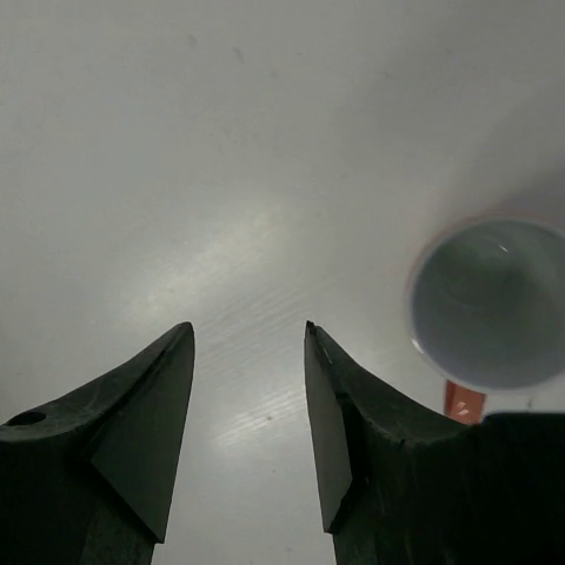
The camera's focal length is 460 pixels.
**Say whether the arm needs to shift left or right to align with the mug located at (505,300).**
right

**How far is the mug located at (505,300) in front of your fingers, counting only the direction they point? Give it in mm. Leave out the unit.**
91

